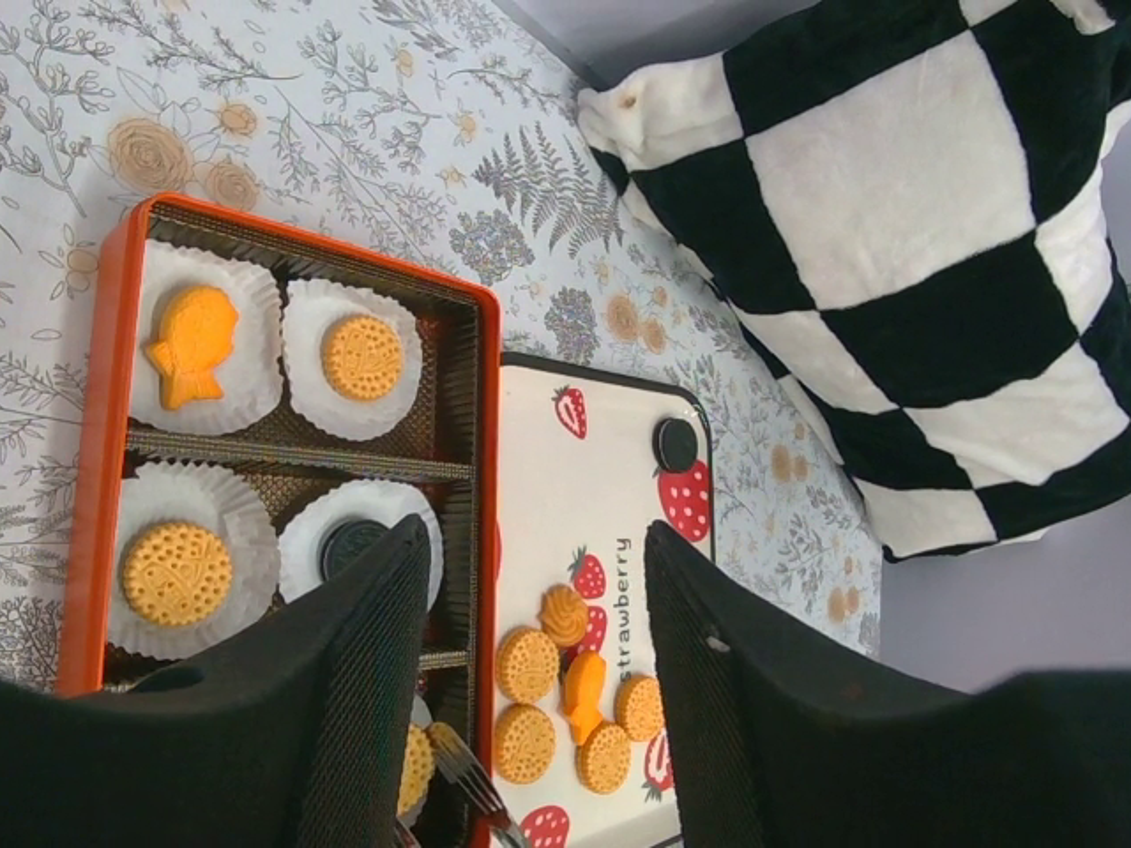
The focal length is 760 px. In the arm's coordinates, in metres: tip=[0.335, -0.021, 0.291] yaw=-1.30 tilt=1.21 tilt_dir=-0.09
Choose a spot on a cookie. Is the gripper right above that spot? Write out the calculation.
Cookie: at (179, 569)
Spot straight below the gripper: (129, 554)
Gap right in the image ~ 0.022 m
Gap up in the image ~ -0.007 m
Image right, in the arm's axes = (cos(yaw), sin(yaw)) = (cos(-1.30), sin(-1.30)) = (0.267, -0.964)
Image up, in the arm's axes = (-sin(yaw), cos(yaw)) = (0.964, 0.267)
Move = gap right * image right + gap up * image up = 0.022 * (0.267, -0.964) + (-0.007) * (0.964, 0.267) = (-0.001, -0.023) m
Goal = tip + move = (0.335, -0.021) + (-0.001, -0.023) = (0.334, -0.044) m
Distance to move = sqrt((-0.001)**2 + (-0.023)**2) = 0.023 m
Lined up (within 0.02 m)? 0.023 >= 0.02, so no
